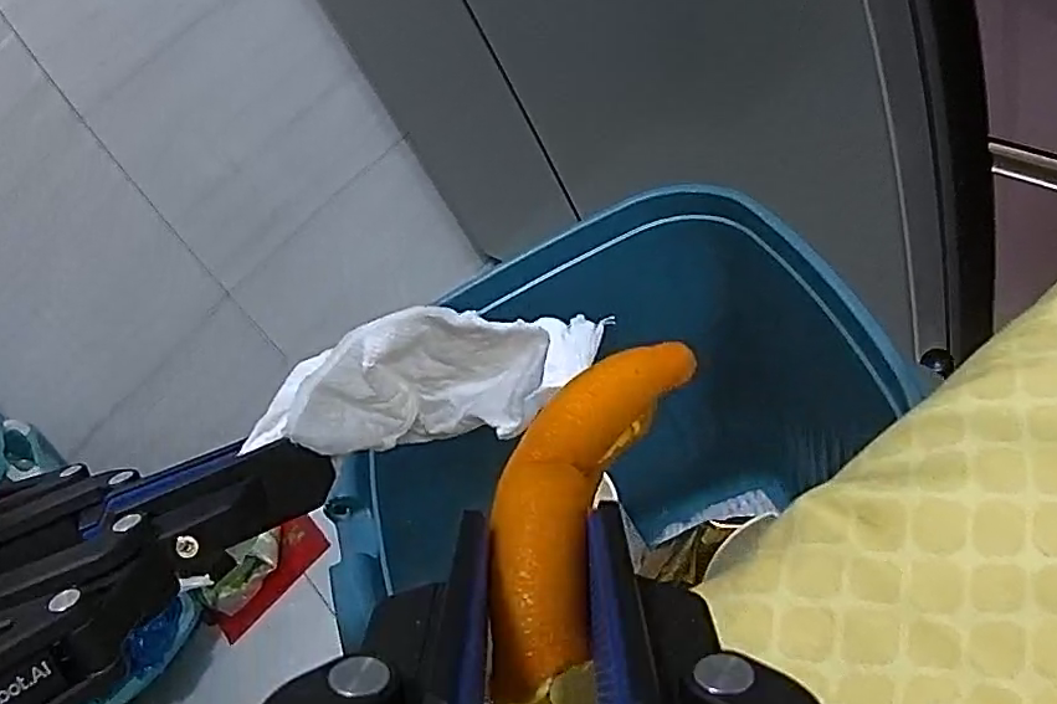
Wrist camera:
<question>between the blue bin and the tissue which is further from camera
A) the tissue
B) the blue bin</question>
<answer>B</answer>
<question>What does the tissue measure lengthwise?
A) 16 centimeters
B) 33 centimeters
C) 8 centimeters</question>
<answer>C</answer>
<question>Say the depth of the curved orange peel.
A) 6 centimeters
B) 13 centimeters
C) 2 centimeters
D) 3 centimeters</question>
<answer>B</answer>
